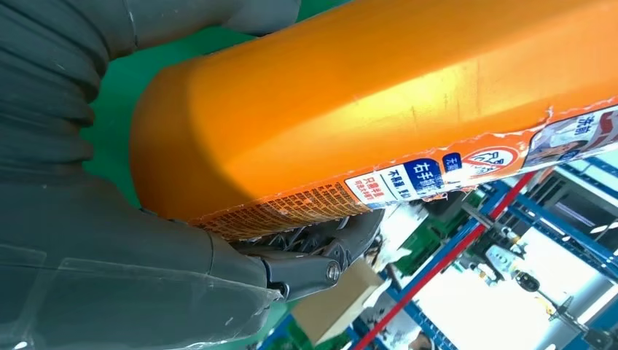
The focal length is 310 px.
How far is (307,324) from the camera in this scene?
78.6cm

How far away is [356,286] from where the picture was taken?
778 millimetres
